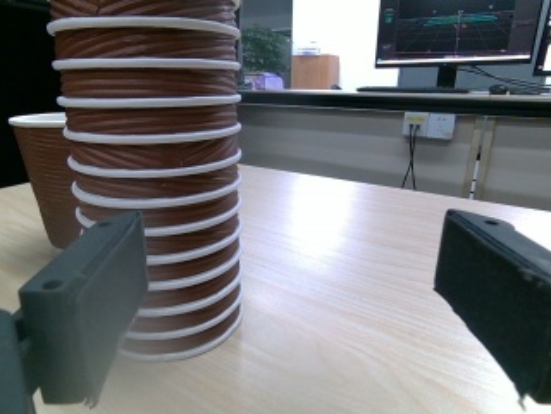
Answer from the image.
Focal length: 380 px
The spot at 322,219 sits 39cm from the camera.
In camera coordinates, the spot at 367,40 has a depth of 397cm.
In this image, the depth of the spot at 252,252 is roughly 31cm.
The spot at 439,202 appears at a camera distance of 45cm.
